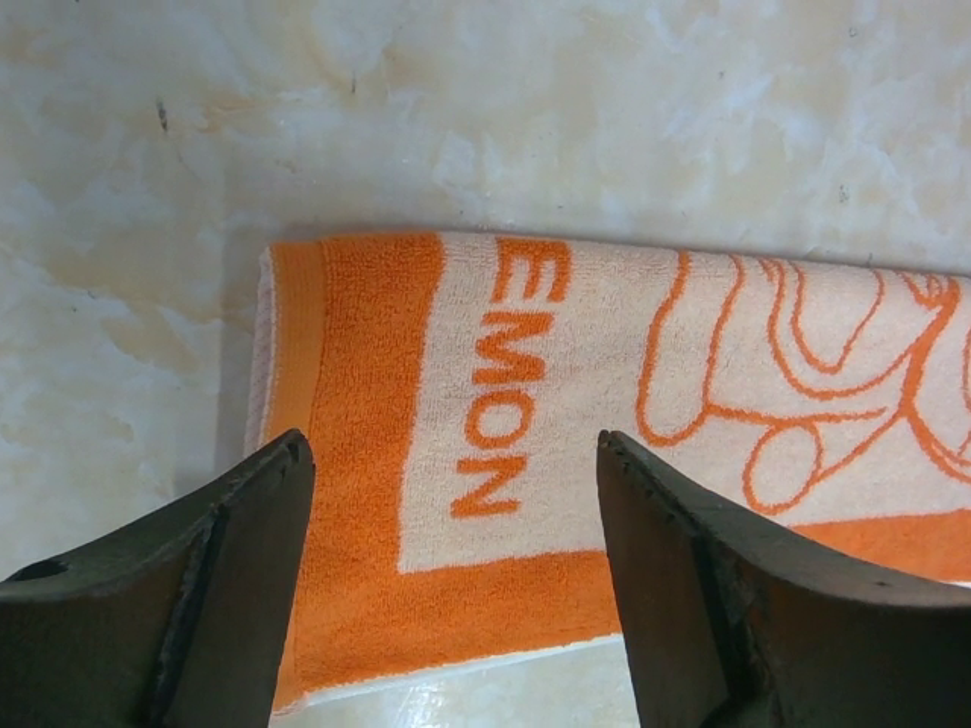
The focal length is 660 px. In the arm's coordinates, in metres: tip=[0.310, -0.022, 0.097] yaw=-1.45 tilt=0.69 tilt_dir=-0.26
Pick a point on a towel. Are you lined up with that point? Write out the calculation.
Towel: pixel (861, 395)
Spot straight below the gripper: (388, 374)
Error right in the picture ≈ 0.222 m
Error up in the picture ≈ -0.028 m
Picture right, in the arm's axes = (cos(yaw), sin(yaw)) = (cos(-1.45), sin(-1.45)) = (0.121, -0.993)
Picture up, in the arm's axes = (-sin(yaw), cos(yaw)) = (0.993, 0.121)
Move = error right × picture right + error up × picture up = 0.222 × (0.121, -0.993) + (-0.028) × (0.993, 0.121) = (-0.001, -0.224) m
New position = tip + move = (0.310, -0.022) + (-0.001, -0.224) = (0.309, -0.246) m
Distance to move = √((-0.001)² + (-0.224)²) = 0.224 m
Lined up (within 0.02 m)? 0.224 ≥ 0.02, so no
